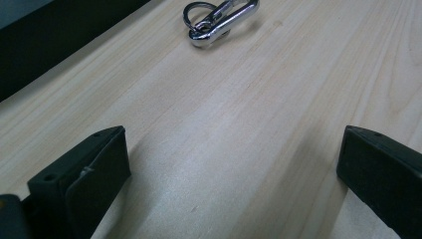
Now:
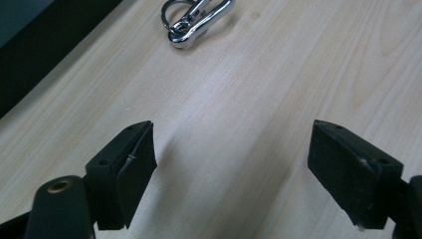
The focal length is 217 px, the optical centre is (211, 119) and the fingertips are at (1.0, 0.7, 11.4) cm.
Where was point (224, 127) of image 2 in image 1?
[246, 128]
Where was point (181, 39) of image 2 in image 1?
[202, 37]
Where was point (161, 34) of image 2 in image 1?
[181, 34]
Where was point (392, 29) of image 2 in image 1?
[421, 41]
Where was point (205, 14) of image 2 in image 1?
[227, 19]
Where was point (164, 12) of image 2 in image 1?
[187, 12]
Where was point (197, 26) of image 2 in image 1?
[219, 26]
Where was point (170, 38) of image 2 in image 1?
[191, 36]
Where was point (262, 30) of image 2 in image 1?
[285, 36]
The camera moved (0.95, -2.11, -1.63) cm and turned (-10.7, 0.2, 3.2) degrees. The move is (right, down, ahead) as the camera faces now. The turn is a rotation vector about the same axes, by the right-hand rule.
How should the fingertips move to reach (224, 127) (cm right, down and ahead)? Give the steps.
Same point in image 1: (246, 128)
Lens distortion: small
Corrected for the turn = (246, 128) rotated by (10.7, -0.2, -3.2) degrees = (245, 85)
Disparity in y = 85 - 127 = -42 px
Pixels from centre = 85 - 119 = -34 px
Depth = (focal length * move down - pixels from centre * move ahead) / disparity = (217 * (-2.11) - (-34) * (-1.63)) / (-42) = (-457.87 - 55.42) / (-42) = -513.29 / (-42) = 12.2 cm
Right of the camera = (x - centre x) * depth / focal length = (224 - 211) * 12.2 / 217 = 0.7 cm
Down from the camera = (y - centre y) * depth / focal length = (127 - 119) * 12.2 / 217 = 0.4 cm
Offset = (right, down, depth) - fingertips = (0.7, 0.4, 12.2) - (1.0, 0.7, 11.4) = (-0.3, -0.3, 0.8) cm
If I closed now, would that point be between the fingertips? maybe
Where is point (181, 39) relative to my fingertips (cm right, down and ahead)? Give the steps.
Same point in image 1: (202, 37)
Lens distortion: small
Corrected for the turn = (202, 37) rotated by (10.7, -0.2, -3.2) degrees = (194, -13)
Disparity in y = -13 - 39 = -52 px
Pixels from centre = -13 - 119 = -132 px
Depth = (focal length * move down - pixels from centre * move ahead) / disparity = (217 * (-2.11) - (-132) * (-1.63)) / (-52) = (-457.87 - 215.16) / (-52) = -673.03 / (-52) = 12.9 cm
Right of the camera = (x - centre x) * depth / focal length = (181 - 211) * 12.9 / 217 = -1.8 cm
Down from the camera = (y - centre y) * depth / focal length = (39 - 119) * 12.9 / 217 = -4.8 cm
Offset = (right, down, depth) - fingertips = (-1.8, -4.8, 12.9) - (1.0, 0.7, 11.4) = (-2.8, -5.5, 1.5) cm
If I closed now, would that point be between the fingertips? no
